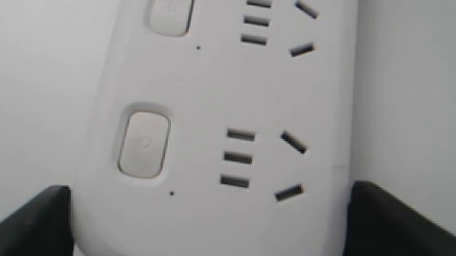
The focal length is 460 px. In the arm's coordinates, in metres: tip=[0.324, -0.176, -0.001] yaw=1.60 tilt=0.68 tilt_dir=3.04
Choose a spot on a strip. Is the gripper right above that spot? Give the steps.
Strip: at (216, 221)
Going straight down, the gripper lands at: (211, 238)
Gap right in the image ≈ 0.000 m
Gap up in the image ≈ 0.003 m
Image right, in the arm's axes = (cos(yaw), sin(yaw)) = (cos(1.60), sin(1.60)) = (-0.029, 1.000)
Image up, in the arm's axes = (-sin(yaw), cos(yaw)) = (-1.000, -0.029)
Move = gap right · image right + gap up · image up = 0.000 · (-0.029, 1.000) + 0.003 · (-1.000, -0.029) = (-0.003, 0.000) m
New position = tip + move = (0.324, -0.176) + (-0.003, 0.000) = (0.321, -0.176) m
Length of the move = √((-0.003)² + 0.000²) = 0.003 m
Lined up (within 0.02 m)? 0.003 < 0.02, so yes
